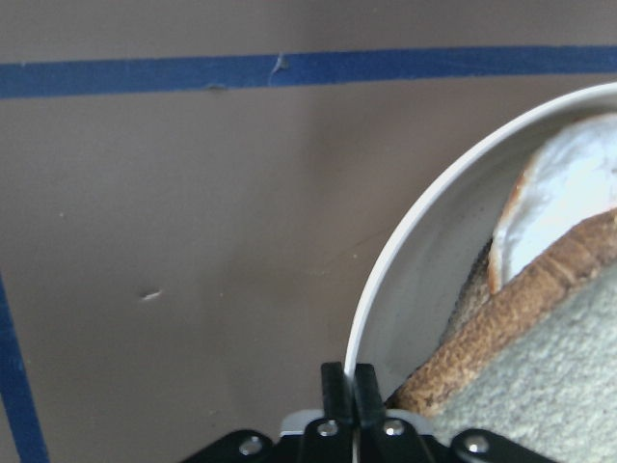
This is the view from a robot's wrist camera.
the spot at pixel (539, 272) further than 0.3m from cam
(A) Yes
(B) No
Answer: B
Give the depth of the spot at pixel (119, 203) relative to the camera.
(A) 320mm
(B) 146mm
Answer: B
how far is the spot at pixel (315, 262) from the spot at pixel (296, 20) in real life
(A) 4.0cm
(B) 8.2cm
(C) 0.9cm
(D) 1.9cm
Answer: B
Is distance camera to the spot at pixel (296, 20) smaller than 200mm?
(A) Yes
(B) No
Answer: A
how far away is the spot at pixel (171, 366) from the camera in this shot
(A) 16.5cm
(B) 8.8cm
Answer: A
